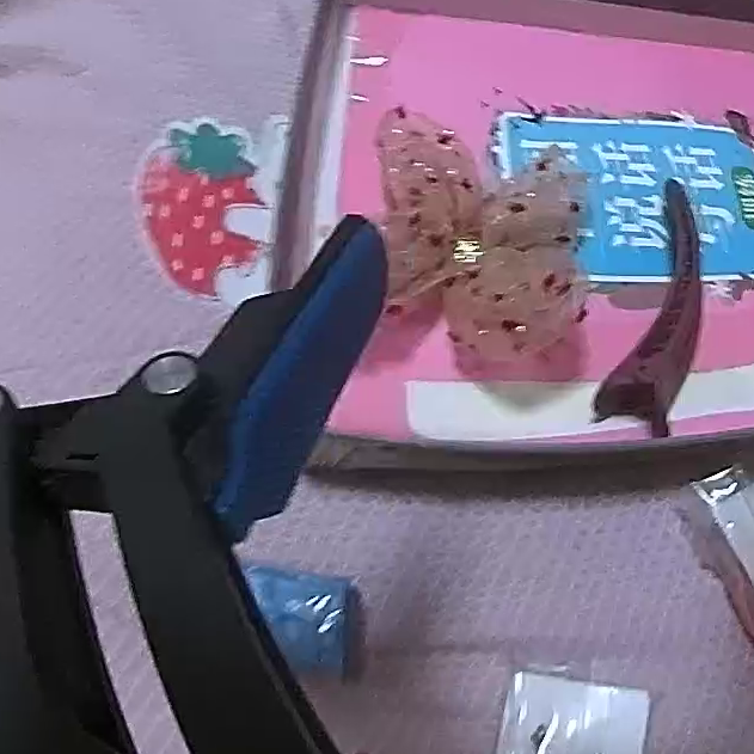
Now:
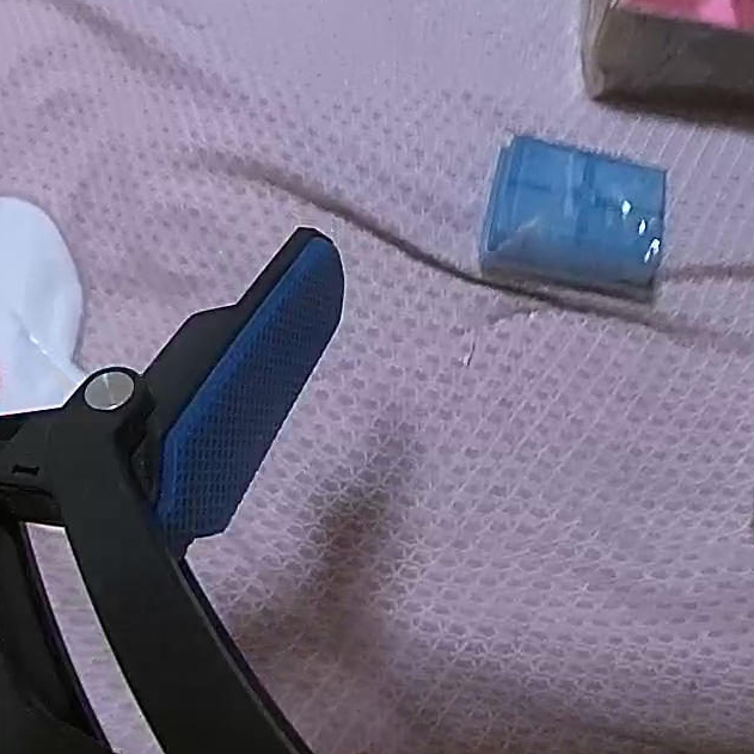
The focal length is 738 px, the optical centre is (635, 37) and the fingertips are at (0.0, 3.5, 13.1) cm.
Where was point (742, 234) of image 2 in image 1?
[445, 613]
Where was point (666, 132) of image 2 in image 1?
[366, 511]
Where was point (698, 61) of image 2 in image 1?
[386, 456]
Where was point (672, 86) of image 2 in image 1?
[373, 468]
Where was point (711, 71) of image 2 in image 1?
[404, 461]
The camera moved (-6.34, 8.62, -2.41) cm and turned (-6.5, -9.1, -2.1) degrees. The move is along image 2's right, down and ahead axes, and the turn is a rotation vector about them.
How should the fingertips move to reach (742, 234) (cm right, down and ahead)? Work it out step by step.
In image 1: (445, 613)
Lens distortion: too large to triangulate
Depth by eye ≈ 20.6 cm
Right of the camera ≈ 3.1 cm
Down from the camera ≈ 5.7 cm
From the fingertips = (right, down, depth) − fingertips = (3.1, 5.7, 20.6) − (0.0, 3.5, 13.1) = (3.1, 2.2, 7.5) cm
Between the fingers? no
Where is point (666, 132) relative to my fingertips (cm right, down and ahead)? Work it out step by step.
In image 1: (366, 511)
Lens distortion: too large to triangulate
Depth by eye ≈ 22.3 cm
Right of the camera = (x − centre x) × depth / focal length = (666 − 635) × 22.3 / 738 = 0.9 cm
Down from the camera = (y − centre y) × depth / focal length = (132 − 37) × 22.3 / 738 = 2.9 cm
From the fingertips = (right, down, depth) − fingertips = (0.9, 2.9, 22.3) − (0.0, 3.5, 13.1) = (0.9, -0.6, 9.2) cm
Between the fingers? no
